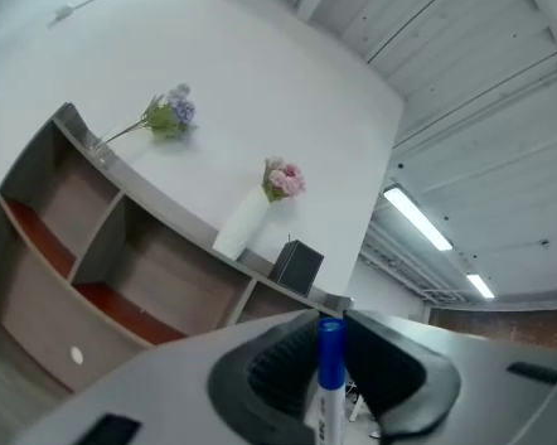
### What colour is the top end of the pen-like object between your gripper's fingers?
The top end is blue.

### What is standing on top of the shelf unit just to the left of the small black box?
It's a white vase holding pink flowers.

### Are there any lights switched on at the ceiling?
Yes, there are.

### Between the surface at <485, 262> and the point at <328, 396>, which is further from where the shot was taken?
surface at <485, 262>

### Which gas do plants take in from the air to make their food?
Plants take in carbon dioxide to make sugars through photosynthesis.

